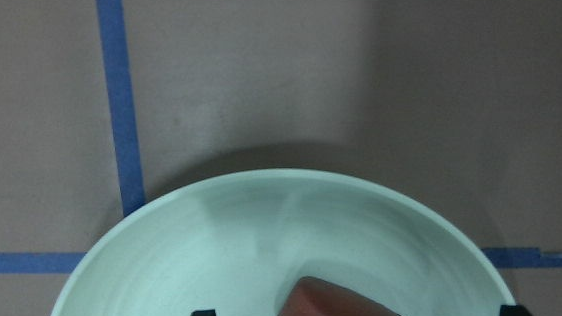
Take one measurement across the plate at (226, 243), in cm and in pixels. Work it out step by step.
Actual size ≈ 16.4 cm
Edge pixels: (67, 281), (503, 281)
Size in the image = 503 - 67 = 436 px
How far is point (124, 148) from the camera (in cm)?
19.3
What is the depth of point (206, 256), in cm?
19.6
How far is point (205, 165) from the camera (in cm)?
19.5
